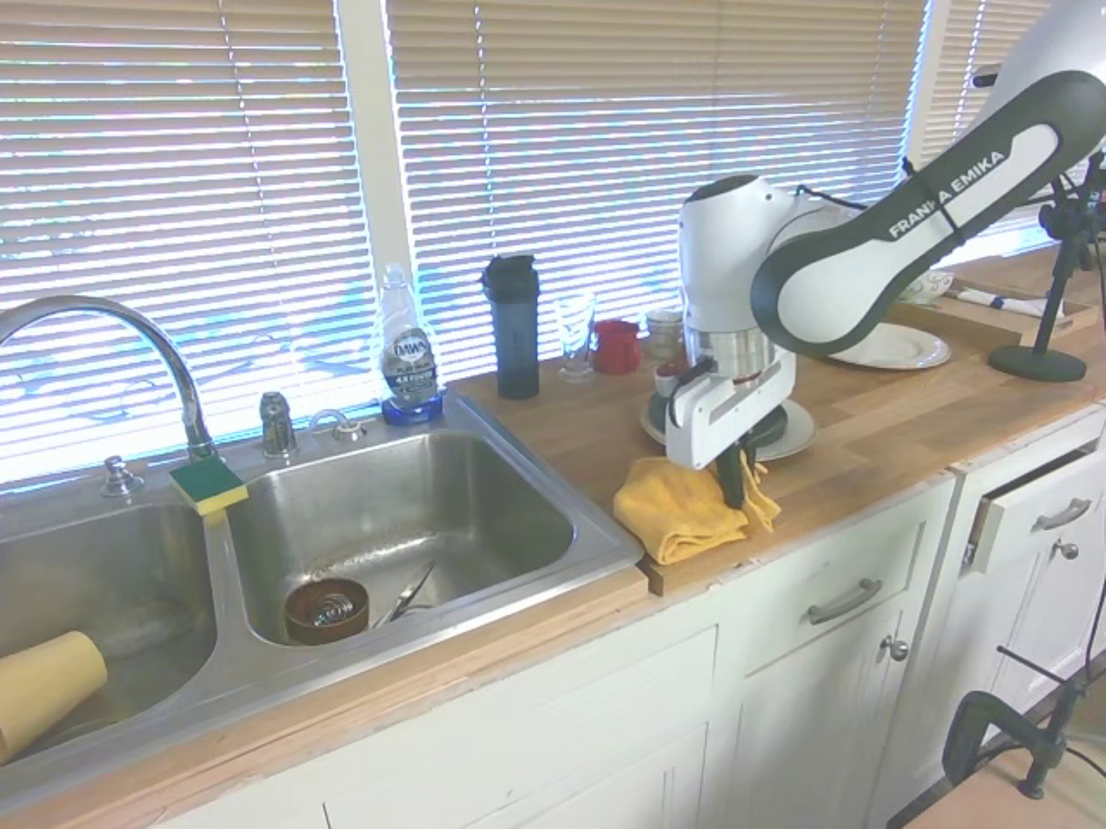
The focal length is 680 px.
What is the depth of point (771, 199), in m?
0.61
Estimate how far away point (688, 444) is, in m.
0.66
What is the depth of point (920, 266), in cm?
50.3
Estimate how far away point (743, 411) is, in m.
0.71
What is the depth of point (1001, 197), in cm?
47.4
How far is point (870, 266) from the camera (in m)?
0.51
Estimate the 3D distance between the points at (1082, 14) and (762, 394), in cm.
39.3
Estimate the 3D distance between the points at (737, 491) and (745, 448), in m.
0.05
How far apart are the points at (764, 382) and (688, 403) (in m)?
0.13
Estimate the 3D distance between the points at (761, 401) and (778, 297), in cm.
22.0
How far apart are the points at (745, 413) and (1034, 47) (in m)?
0.38
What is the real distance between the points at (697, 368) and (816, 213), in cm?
17.3
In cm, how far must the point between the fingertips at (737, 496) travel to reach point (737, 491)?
1.9
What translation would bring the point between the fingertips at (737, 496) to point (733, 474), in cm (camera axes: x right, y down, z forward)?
-1.2, -2.8, -3.1
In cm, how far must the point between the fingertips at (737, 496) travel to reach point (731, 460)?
6.4
